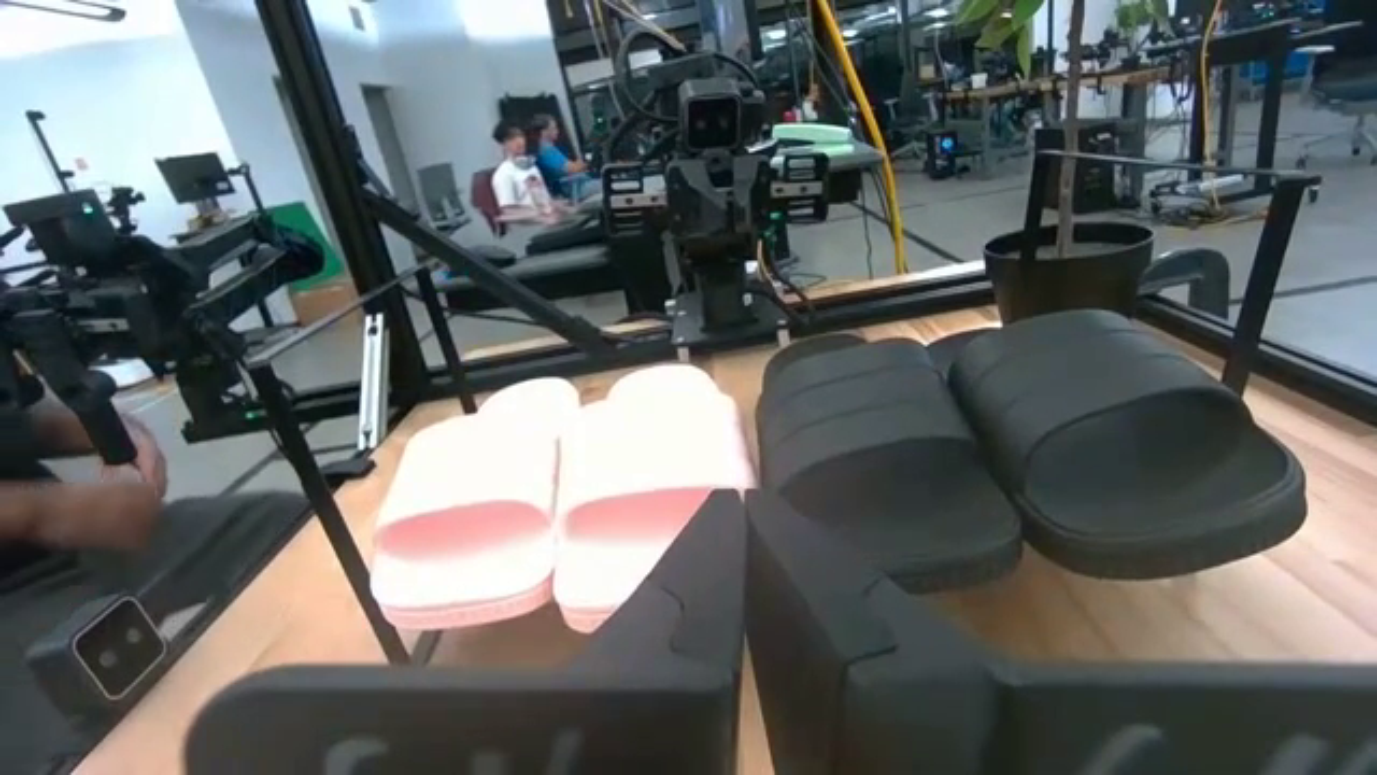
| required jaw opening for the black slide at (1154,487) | 9 cm |
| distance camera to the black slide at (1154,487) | 26 cm |
